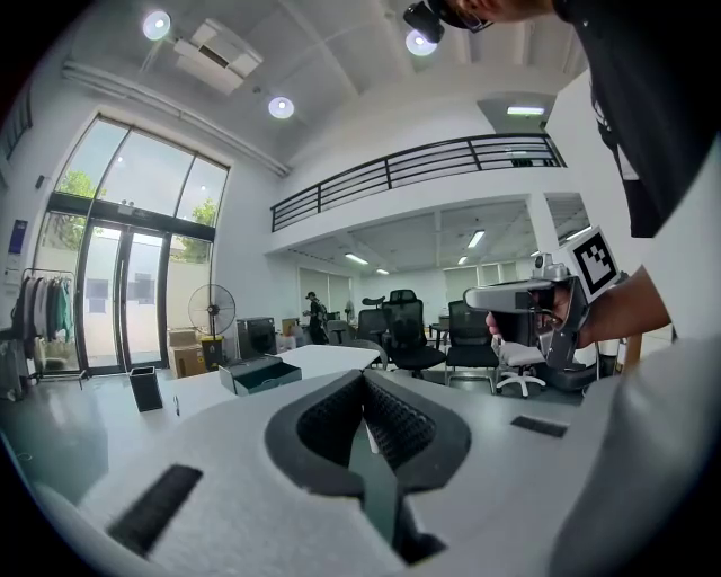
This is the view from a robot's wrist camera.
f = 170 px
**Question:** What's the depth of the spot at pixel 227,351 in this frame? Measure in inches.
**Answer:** 110.8 in or so.

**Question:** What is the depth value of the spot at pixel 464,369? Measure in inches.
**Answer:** 86.4 in, roughly.

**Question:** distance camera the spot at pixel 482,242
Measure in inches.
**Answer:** Close to 169.8 in.

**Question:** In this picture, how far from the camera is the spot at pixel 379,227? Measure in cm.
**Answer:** 355.8 cm or so.

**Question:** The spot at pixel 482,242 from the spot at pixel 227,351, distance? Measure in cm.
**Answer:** Around 701.2 cm, point to point.

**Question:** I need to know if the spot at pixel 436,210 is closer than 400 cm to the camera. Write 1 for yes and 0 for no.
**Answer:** 1

